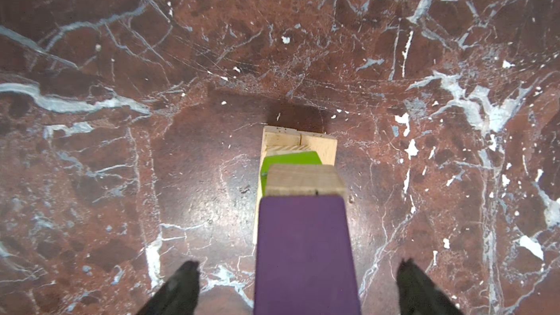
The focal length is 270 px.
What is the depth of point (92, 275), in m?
0.219
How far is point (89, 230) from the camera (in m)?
0.215
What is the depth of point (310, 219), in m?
0.094
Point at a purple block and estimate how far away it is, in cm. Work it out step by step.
Position in the image: (306, 313)
Edges: (255, 276), (355, 276)
Span in the image = 355 - 255 = 100 px
Physical span: about 3.0 cm
Depth = focal length * physical span / span in the image = 270 * 3.0 / 100 = 8.1 cm
